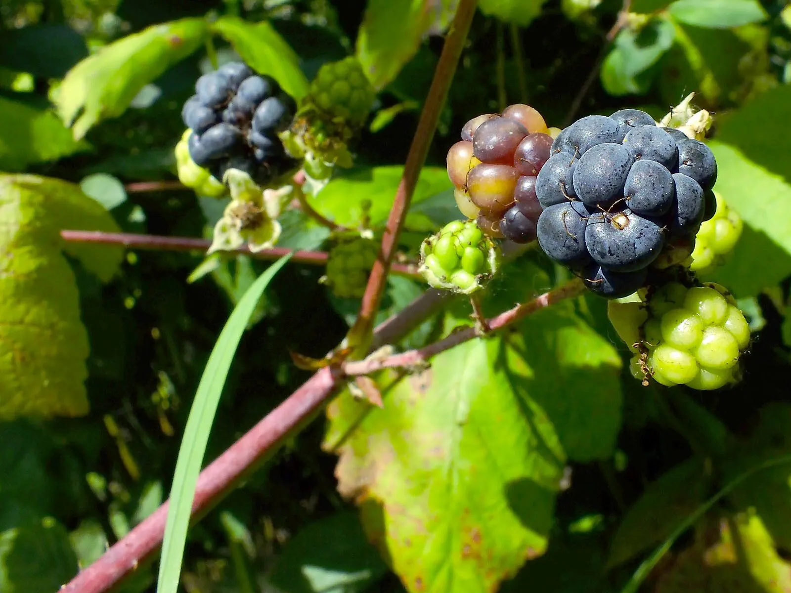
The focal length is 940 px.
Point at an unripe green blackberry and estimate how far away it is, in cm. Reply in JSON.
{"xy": [686, 336], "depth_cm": 8.8}
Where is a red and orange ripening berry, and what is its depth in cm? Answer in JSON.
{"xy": [502, 170], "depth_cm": 9.3}
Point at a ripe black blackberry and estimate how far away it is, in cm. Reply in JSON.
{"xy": [622, 197], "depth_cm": 8.5}
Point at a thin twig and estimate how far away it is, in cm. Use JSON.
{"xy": [202, 246], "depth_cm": 14.2}
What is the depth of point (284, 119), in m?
0.121
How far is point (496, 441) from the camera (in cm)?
14.1
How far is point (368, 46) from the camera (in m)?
0.140
